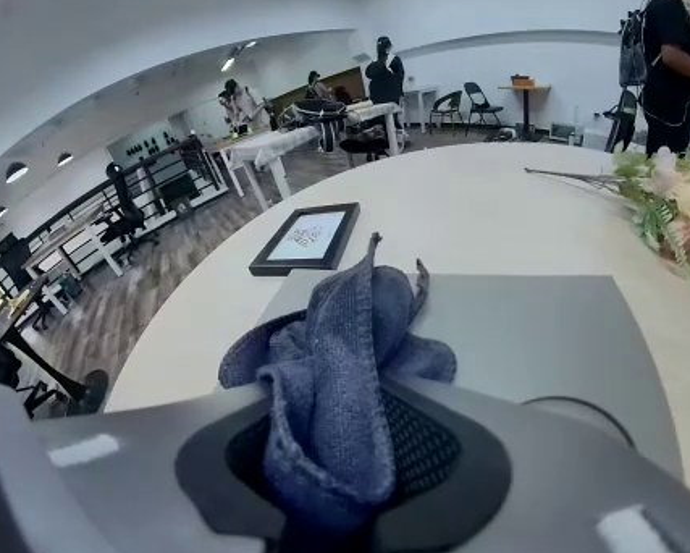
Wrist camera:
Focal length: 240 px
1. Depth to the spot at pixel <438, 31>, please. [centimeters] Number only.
256.5
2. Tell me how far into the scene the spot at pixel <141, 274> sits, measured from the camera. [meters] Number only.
2.063
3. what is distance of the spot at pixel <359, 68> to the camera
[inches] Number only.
156.1
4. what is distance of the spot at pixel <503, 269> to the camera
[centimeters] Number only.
22.1
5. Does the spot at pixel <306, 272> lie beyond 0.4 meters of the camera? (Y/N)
N
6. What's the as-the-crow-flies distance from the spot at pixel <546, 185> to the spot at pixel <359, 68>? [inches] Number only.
217.1
